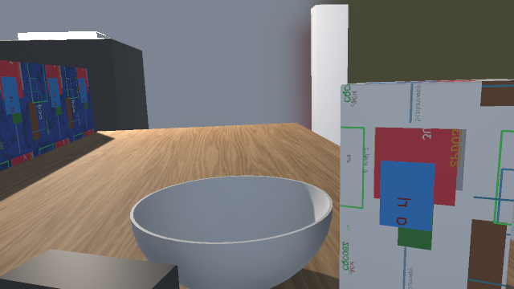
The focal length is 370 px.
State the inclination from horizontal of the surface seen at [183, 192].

83°

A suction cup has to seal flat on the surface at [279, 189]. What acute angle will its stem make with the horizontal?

11°

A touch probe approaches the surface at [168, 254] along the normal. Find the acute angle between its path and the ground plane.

11°

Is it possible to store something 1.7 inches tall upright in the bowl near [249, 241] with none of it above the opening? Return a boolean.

true

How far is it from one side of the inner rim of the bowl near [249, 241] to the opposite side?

6.7 inches

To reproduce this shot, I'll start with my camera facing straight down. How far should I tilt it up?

80°

